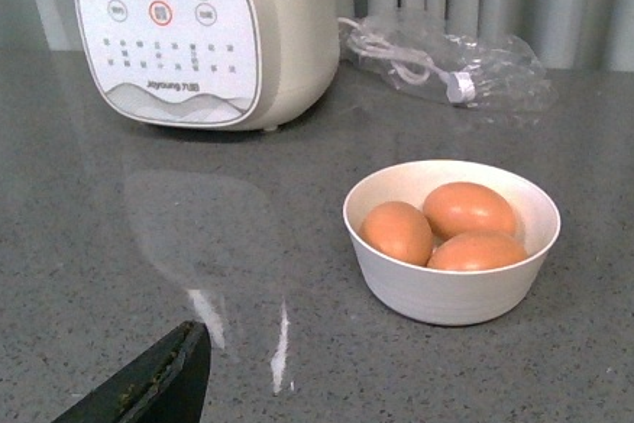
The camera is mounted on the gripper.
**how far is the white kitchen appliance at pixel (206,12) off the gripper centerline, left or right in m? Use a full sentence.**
The sideways correction needed to align the end effector with the white kitchen appliance at pixel (206,12) is 0.145 metres to the left.

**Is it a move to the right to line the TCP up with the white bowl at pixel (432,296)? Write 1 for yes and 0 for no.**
1

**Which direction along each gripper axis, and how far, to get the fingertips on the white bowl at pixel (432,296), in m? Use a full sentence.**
Measured from the fingertips in the end effector's frame, the white bowl at pixel (432,296) lies 0.014 metres to the right, 0.111 metres down and 0.150 metres forward.

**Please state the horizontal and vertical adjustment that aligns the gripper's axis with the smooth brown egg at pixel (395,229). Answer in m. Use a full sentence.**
Aligning the claw with the smooth brown egg at pixel (395,229) in the tool frame takes 0.003 metres to the left and 0.096 metres down.

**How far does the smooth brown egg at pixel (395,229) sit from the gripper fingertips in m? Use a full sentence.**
The Euclidean distance from the gripper fingertips to the smooth brown egg at pixel (395,229) is 0.212 metres.

